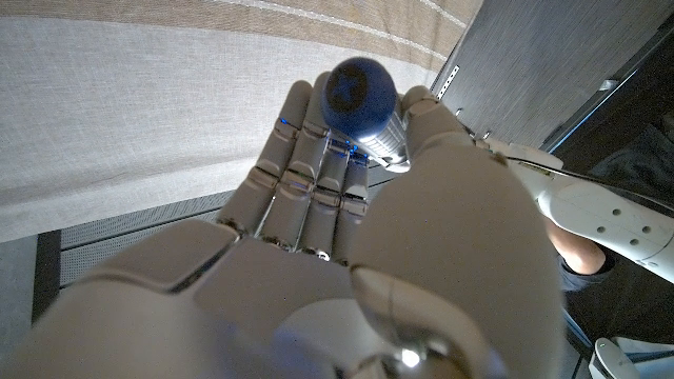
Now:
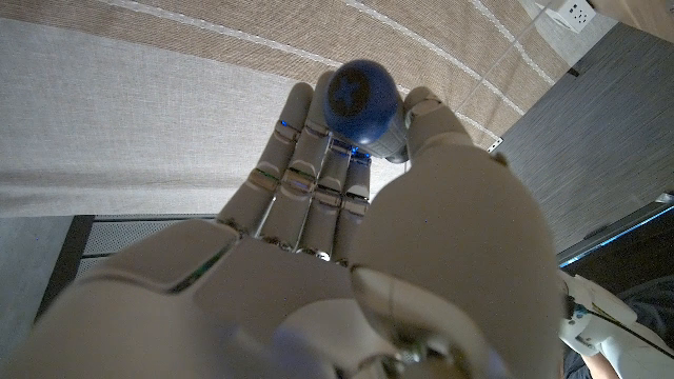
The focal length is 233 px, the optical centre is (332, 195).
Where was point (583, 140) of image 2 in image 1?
[532, 47]
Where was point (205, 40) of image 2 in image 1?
out of view
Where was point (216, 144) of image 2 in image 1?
[154, 124]
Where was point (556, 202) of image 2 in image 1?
[516, 115]
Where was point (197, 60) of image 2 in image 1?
[96, 27]
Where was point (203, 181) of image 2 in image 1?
[155, 169]
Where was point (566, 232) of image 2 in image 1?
[528, 141]
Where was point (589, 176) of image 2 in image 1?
[541, 81]
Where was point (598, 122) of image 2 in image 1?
[542, 25]
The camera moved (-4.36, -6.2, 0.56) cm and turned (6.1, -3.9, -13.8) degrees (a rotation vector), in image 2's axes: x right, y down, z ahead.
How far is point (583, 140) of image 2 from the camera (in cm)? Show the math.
Match in image 1: (532, 47)
Lens distortion: small, but non-square pixels can throw off triangulation
Estimated depth ≈ 151.6 cm
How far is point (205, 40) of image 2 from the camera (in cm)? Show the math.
Match in image 1: out of view, so can't triangulate
Estimated depth ≈ 40.9 cm
